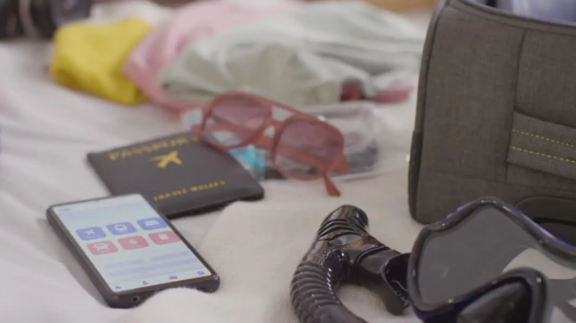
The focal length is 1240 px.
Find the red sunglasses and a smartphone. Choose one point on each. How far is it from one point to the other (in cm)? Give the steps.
Red sunglasses: pixel (275, 135), depth ≈ 120.6 cm
Smartphone: pixel (130, 248), depth ≈ 103.9 cm
Gap in the image plane ≈ 15.9 cm
Depth gap = 120.6 − 103.9 = 16.7 cm
Total distance = √(gap in the image plane² + depth gap²) = √(15.9² + 16.7²) = 23.1 cm
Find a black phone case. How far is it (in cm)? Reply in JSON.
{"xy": [128, 294], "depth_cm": 98.3}
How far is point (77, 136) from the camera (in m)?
1.258
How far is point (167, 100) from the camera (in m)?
1.342
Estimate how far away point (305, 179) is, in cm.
117.5
